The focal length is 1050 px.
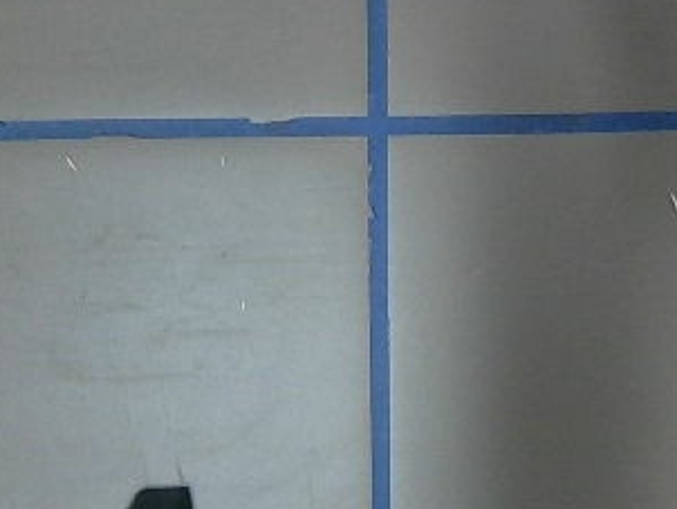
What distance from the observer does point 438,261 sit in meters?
0.529

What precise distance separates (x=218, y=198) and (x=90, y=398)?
4.88 inches

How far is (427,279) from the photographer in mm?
530

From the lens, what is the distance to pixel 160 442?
55.4 centimetres

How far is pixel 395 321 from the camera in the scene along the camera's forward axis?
53.5cm

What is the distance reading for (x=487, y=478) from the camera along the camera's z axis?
1.768ft

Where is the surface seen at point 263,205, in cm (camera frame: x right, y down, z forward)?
(-3.7, -2.5, 53.4)

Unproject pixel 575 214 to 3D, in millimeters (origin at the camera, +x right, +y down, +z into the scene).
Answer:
(119, -20, 519)

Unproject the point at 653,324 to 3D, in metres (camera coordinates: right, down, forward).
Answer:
(0.160, 0.035, 0.521)

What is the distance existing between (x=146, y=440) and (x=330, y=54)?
0.721ft

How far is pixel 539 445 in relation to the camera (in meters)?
0.534

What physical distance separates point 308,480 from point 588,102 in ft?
0.792

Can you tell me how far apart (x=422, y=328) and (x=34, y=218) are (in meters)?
0.204

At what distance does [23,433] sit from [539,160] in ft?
0.987

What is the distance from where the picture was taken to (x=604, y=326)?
524 mm

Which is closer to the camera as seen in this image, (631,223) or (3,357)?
(631,223)

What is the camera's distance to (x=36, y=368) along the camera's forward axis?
0.556m

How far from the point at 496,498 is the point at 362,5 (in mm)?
260

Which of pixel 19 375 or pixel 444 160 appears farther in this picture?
pixel 19 375

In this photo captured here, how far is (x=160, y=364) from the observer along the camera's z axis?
54.9 centimetres
